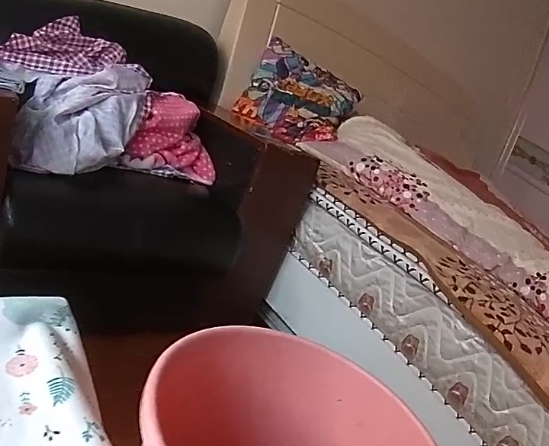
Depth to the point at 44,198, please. 852 mm, roughly.
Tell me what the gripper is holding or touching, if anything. No gripper is visible in view.
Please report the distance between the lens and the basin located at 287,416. About 373 mm.
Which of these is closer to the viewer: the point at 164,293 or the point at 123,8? the point at 164,293
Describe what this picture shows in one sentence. A room with a dark armchair piled with clothes, a bed with a patterned pillow and bedding, a pink tub in front and a floral cloth at the lower left.
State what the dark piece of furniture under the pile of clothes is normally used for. Sitting on
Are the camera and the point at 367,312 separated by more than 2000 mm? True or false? false
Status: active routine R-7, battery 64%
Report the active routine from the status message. R-7
